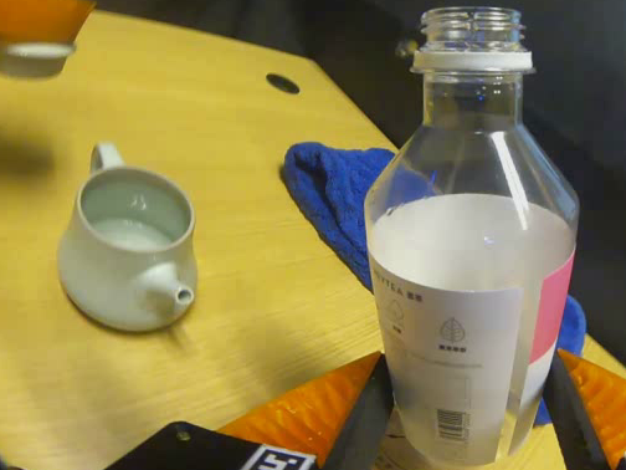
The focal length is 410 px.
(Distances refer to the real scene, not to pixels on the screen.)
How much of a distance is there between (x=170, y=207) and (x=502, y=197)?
0.629 ft

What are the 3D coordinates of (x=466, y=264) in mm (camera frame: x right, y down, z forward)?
(33, 8, 82)

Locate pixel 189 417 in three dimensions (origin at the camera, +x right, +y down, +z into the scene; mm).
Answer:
(-77, 110, 192)

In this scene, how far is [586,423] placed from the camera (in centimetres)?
7.7

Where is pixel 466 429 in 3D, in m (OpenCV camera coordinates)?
(0.041, 0.072, 0.107)

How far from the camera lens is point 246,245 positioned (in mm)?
325

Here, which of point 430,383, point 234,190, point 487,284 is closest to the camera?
point 487,284

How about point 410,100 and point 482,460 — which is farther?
point 410,100

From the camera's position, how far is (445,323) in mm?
88

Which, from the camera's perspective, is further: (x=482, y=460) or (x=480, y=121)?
(x=482, y=460)

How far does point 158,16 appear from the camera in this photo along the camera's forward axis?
2.530 ft

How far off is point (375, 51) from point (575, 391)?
66.5cm

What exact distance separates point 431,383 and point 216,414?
0.488 feet

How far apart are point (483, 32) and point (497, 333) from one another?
82mm

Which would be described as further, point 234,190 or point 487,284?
point 234,190

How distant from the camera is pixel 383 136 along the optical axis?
630mm

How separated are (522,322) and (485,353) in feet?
0.04

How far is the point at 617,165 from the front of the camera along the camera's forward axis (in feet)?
1.18

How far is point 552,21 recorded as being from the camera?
38.8 cm

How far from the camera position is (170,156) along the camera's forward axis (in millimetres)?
384

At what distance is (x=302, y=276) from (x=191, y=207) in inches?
5.21

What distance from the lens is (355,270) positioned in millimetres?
338

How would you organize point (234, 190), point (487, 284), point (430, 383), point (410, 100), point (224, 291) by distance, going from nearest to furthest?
point (487, 284) → point (430, 383) → point (224, 291) → point (234, 190) → point (410, 100)
